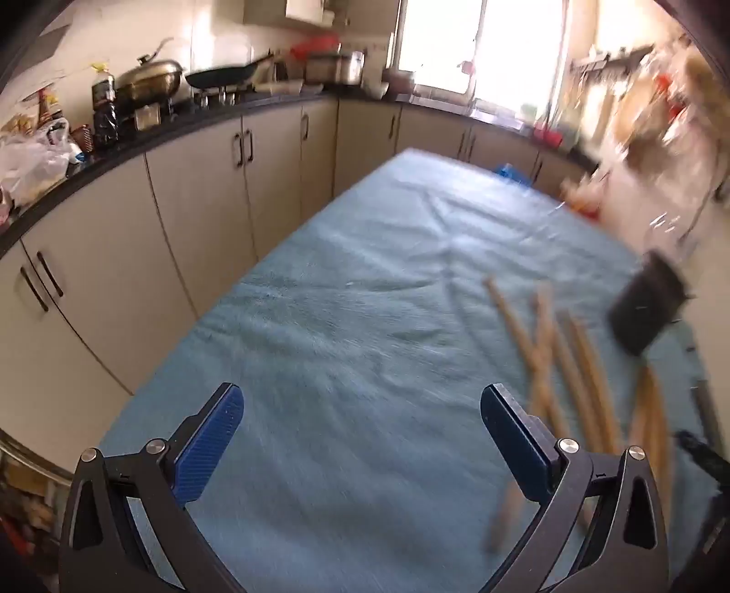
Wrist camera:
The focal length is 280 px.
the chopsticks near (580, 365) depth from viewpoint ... 7 in
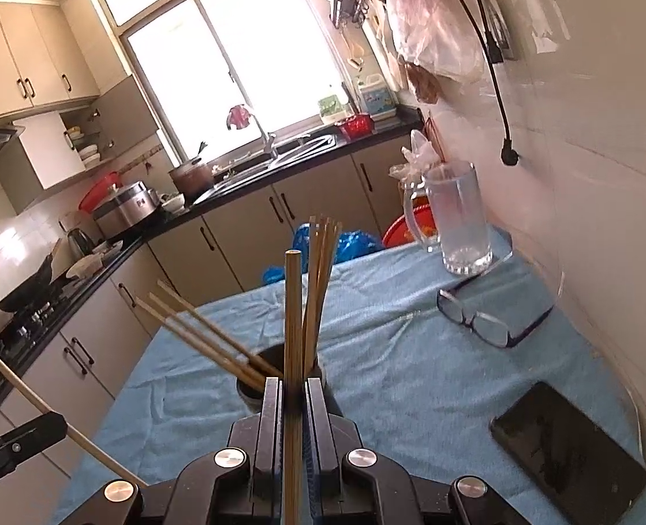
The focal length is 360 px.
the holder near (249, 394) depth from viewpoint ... 12 in
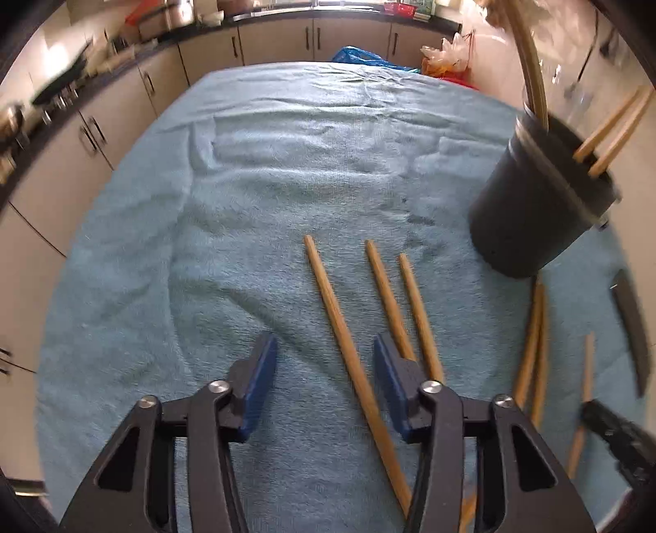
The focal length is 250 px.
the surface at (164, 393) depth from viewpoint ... 4 in
